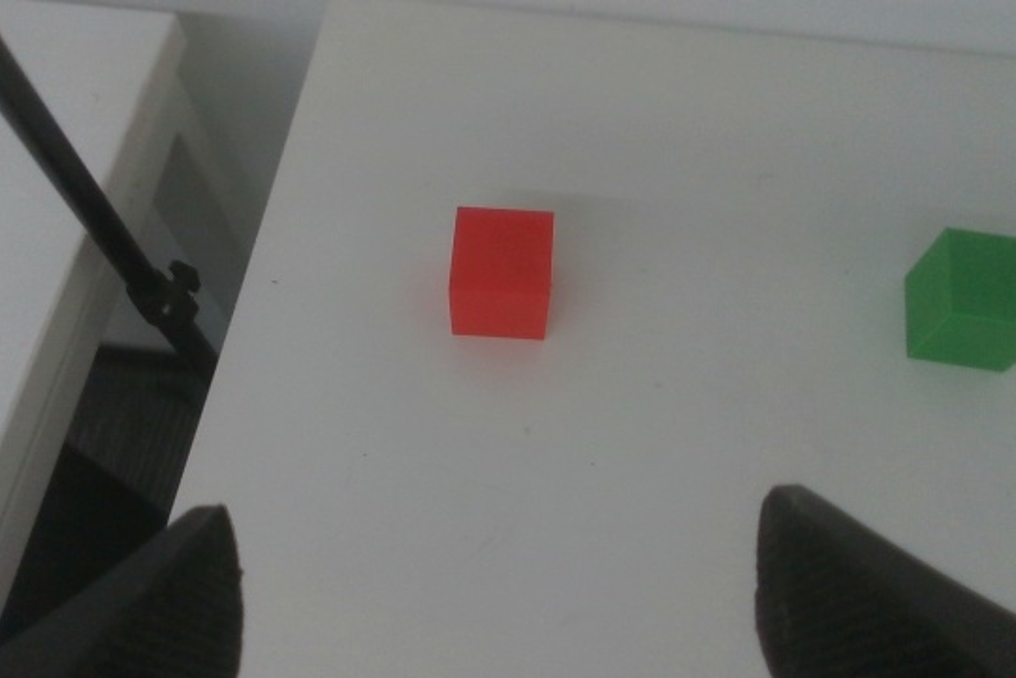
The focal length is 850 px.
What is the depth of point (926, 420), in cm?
43.6
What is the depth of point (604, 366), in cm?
45.1
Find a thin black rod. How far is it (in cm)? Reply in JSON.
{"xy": [68, 172], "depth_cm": 40.8}
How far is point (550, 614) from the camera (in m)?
0.395
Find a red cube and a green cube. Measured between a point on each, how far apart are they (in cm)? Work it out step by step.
Red cube: pixel (499, 274), depth ≈ 41.4 cm
Green cube: pixel (979, 298), depth ≈ 41.0 cm
Offset in the image plane ≈ 23.0 cm
Depth offset = 41.4 - 41.0 = 0.4 cm
Total distance = sqrt(offset in the image plane^2 + depth offset^2) = sqrt(23.0^2 + 0.4^2) = 23.0 cm
